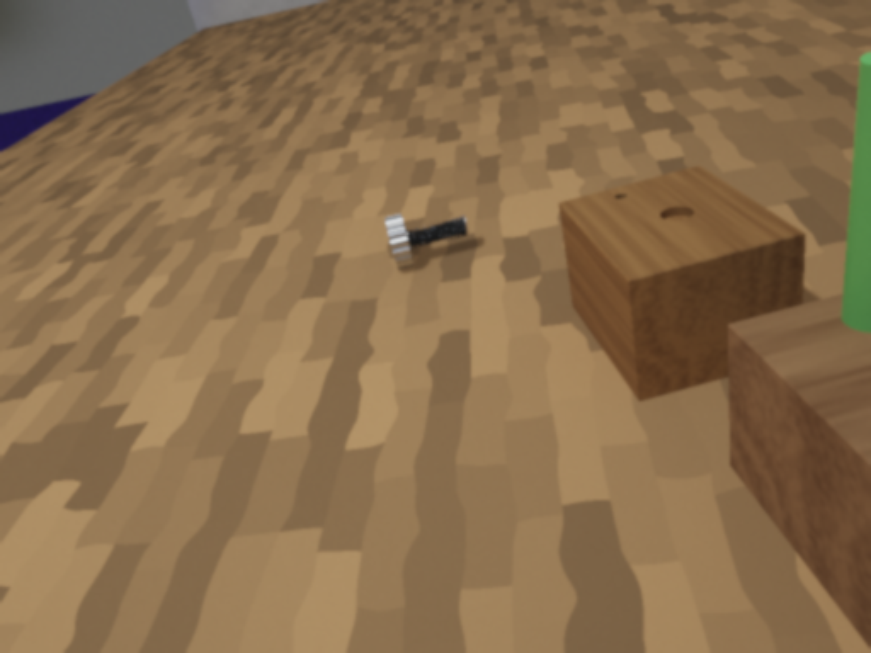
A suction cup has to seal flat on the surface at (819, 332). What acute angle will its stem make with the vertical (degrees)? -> 0
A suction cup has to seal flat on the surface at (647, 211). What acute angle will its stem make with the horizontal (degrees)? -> 90
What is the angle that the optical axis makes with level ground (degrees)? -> 30
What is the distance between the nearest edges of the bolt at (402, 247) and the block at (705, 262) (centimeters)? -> 7.0
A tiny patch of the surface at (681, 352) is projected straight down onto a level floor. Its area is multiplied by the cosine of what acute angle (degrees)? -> 90
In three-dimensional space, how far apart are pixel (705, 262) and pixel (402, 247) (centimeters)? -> 14.8
